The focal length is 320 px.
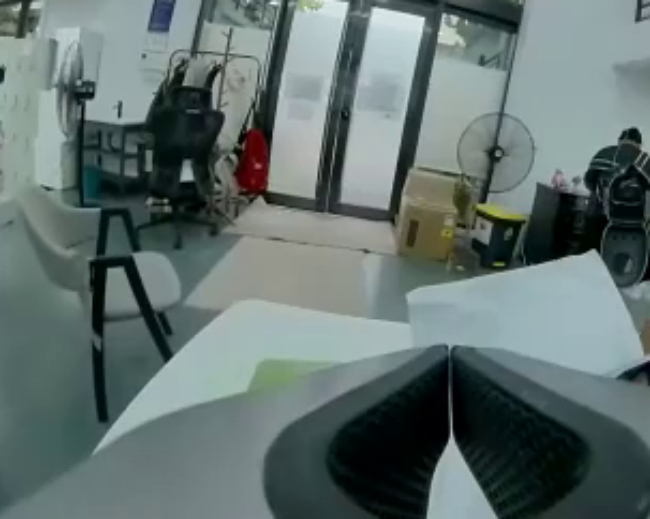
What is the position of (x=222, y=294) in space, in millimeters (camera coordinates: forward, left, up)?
(2053, 615, -216)

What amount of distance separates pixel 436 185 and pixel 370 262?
42.38 inches

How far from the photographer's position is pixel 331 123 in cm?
333.6

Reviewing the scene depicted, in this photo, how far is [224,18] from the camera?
124.82 inches

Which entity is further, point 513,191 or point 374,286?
point 513,191

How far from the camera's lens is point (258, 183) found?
327.5cm

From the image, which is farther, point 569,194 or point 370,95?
point 370,95

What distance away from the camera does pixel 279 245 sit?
9.185 feet

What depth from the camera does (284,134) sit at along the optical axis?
3476 mm

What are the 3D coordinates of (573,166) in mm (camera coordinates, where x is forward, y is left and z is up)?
(2753, -2715, 980)

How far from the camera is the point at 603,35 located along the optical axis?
2.112m

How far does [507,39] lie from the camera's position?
103.16 inches

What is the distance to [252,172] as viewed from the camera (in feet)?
10.502

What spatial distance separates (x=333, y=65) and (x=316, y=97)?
1.289 feet

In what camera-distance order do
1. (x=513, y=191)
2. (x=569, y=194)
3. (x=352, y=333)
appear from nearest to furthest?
1. (x=352, y=333)
2. (x=569, y=194)
3. (x=513, y=191)

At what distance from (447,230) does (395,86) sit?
1.680 meters

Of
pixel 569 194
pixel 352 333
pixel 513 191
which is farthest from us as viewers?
pixel 513 191

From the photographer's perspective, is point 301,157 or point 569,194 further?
point 301,157

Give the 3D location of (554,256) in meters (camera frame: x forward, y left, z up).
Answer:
(2.484, -2.070, -0.047)

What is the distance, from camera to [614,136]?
251.5 centimetres

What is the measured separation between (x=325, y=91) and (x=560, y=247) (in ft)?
9.568

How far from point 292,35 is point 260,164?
1448 millimetres

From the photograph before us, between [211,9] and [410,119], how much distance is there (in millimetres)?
2651
